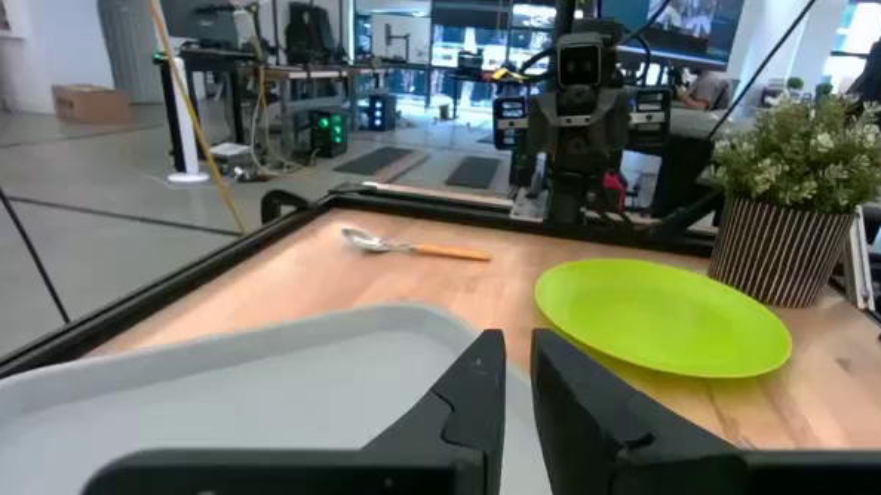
Should the hand be moved left or right to match up with the plate at 647,311? Answer in a sentence.
That's right.
Tell me the distance between the camera and the plate at 647,311. Report lengths in millimetres. Answer in a sentence.
It's about 518 millimetres away.
